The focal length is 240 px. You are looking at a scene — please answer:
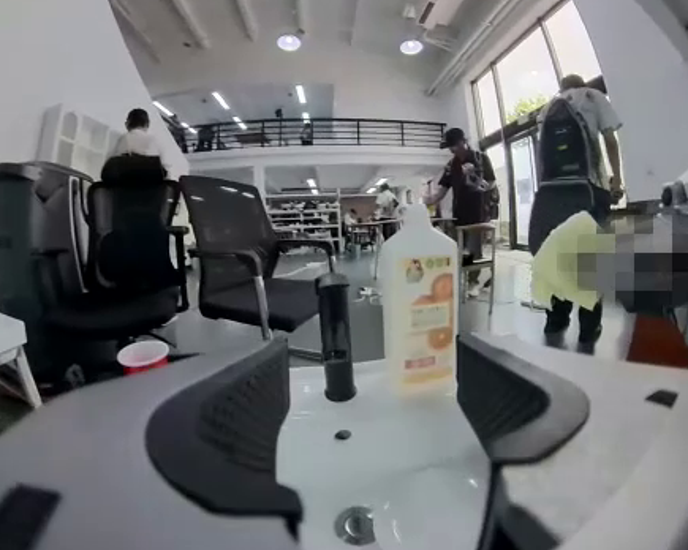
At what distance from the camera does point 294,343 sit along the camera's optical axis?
1431 millimetres

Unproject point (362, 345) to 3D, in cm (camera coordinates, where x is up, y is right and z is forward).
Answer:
(-43.5, 11.1, 148.0)

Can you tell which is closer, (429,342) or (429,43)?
(429,342)

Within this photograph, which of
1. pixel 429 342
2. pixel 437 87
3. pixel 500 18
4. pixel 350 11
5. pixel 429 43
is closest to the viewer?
pixel 429 342

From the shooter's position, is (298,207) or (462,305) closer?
(462,305)

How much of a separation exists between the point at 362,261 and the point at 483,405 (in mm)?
4125

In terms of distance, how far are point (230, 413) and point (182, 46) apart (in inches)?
294.07

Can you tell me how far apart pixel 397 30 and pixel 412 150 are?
302.2 centimetres

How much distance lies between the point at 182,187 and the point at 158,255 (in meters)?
0.40

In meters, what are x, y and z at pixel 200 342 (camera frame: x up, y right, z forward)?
(-0.405, -0.817, 1.303)

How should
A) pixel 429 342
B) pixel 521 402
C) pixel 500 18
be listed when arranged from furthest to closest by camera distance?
pixel 500 18 > pixel 429 342 > pixel 521 402

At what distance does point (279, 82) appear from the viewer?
4541mm

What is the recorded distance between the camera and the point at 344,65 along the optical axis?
449.8 cm

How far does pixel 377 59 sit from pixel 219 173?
5.03m

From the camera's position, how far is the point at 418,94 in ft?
16.38

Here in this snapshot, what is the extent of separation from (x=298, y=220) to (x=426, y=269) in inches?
227.35

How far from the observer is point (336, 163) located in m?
5.42

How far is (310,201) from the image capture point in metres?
5.81

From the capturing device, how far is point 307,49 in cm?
418.5

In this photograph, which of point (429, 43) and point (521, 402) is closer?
point (521, 402)

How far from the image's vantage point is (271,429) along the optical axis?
0.11 m

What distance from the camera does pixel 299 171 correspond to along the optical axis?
18.704 feet

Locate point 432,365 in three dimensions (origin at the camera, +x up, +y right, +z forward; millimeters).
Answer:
(-131, 120, 321)
